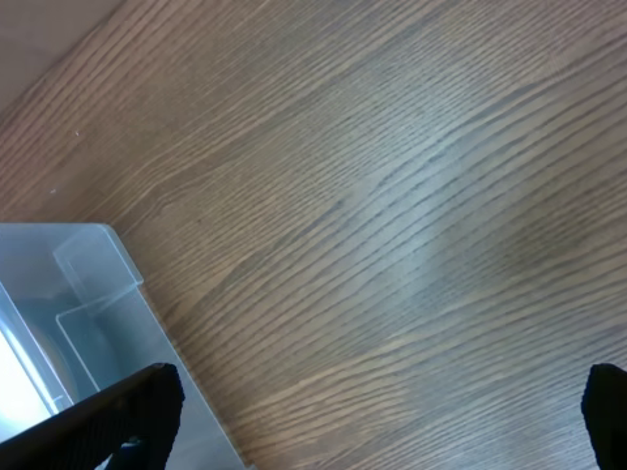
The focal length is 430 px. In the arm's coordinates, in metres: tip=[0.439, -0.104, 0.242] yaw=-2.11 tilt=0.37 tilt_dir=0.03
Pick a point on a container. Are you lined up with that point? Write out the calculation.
Container: pixel (54, 280)
Going straight down, the gripper lands at: (441, 240)
Gap right in the image ~ -0.316 m
Gap up in the image ~ -0.039 m
Image right, in the arm's axes = (cos(yaw), sin(yaw)) = (cos(-2.11), sin(-2.11)) = (-0.513, -0.858)
Image up, in the arm's axes = (-sin(yaw), cos(yaw)) = (0.858, -0.513)
Move = gap right * image right + gap up * image up = -0.316 * (-0.513, -0.858) + (-0.039) * (0.858, -0.513) = (0.129, 0.291) m
New position = tip + move = (0.439, -0.104) + (0.129, 0.291) = (0.568, 0.187) m
Length of the move = sqrt(0.129**2 + 0.291**2) = 0.318 m
Lined up (within 0.02 m)? 0.318 >= 0.02, so no
